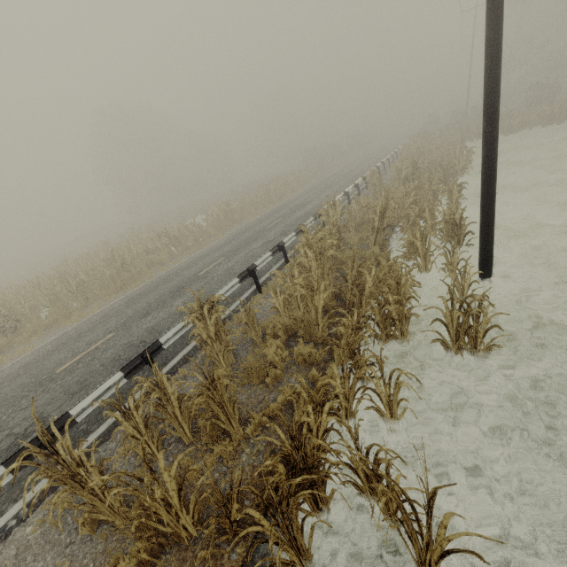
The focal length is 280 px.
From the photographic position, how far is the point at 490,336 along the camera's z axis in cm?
579

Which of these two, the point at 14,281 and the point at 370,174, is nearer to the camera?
the point at 370,174

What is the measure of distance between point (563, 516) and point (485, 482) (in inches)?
27.8

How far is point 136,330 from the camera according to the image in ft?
29.1

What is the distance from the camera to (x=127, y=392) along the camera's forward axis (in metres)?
6.31

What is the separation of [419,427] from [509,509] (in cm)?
132

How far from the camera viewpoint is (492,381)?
487cm

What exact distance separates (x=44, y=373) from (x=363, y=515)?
9.00 m

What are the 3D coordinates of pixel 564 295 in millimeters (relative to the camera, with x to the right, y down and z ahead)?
(6228, 265, 6277)

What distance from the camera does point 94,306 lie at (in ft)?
44.2

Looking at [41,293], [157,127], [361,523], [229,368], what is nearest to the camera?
[361,523]

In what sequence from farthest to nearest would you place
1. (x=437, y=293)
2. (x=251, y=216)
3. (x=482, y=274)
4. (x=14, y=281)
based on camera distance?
(x=14, y=281) > (x=251, y=216) > (x=437, y=293) > (x=482, y=274)

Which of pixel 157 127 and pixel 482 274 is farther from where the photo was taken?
pixel 157 127

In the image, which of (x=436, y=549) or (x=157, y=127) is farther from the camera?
(x=157, y=127)

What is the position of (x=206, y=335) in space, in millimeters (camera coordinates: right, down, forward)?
(-1602, 1083, 5926)

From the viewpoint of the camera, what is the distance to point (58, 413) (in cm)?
623

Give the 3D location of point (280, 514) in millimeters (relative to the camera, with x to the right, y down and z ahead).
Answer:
(-31, 2309, 2836)

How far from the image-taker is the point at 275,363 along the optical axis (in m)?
5.68

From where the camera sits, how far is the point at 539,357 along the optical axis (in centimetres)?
504

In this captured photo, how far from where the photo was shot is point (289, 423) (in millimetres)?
4703

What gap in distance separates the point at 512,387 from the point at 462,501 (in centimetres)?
217
